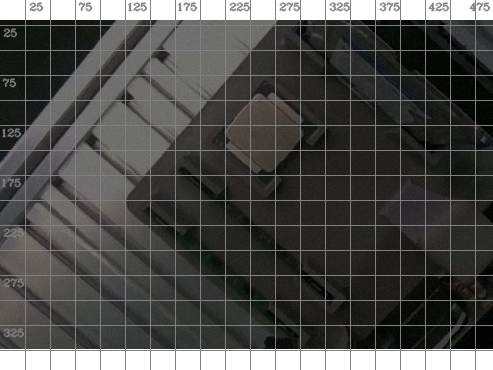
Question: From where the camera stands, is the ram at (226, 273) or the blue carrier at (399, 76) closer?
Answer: The blue carrier is closest.

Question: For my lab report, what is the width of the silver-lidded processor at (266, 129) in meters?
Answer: Probably around 0.049 m.

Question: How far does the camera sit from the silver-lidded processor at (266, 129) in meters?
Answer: That's 0.335 m.

